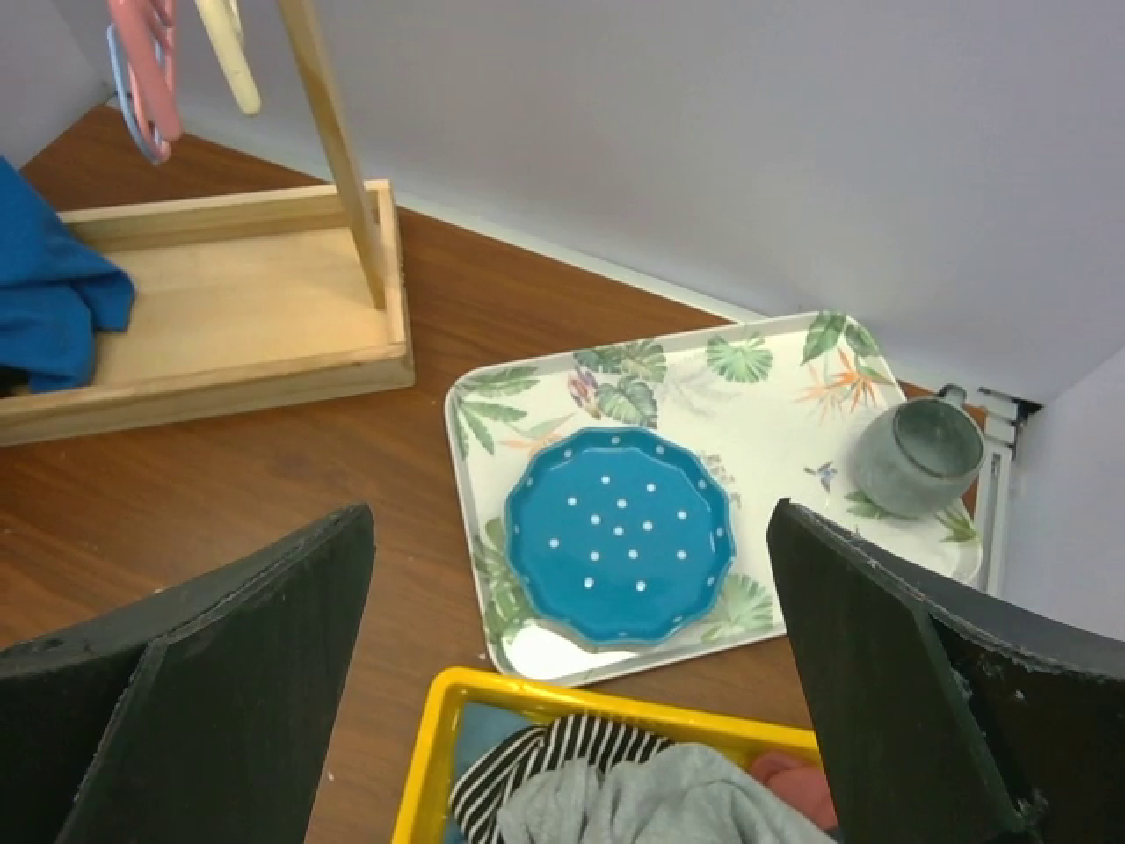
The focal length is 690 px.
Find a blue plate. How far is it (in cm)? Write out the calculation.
Position in the image: (619, 519)
Edges: (507, 540), (731, 532)
Span in pixels = sqrt((731 - 507)**2 + (540 - 532)**2) = 224 px
Actual span ~ 19.2 cm
Distance = focal length * actual span / span in pixels = 690 * 19.2 / 224 = 59.1 cm
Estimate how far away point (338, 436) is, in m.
0.648
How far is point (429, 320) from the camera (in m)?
0.718
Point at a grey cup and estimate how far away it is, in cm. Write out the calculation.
Position in the image: (920, 456)
Edges: (898, 406), (938, 508)
Span in pixels = sqrt((938 - 898)**2 + (508 - 406)**2) = 110 px
Actual span ~ 9.4 cm
Distance = focal length * actual span / span in pixels = 690 * 9.4 / 110 = 59.0 cm
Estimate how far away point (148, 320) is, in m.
0.693
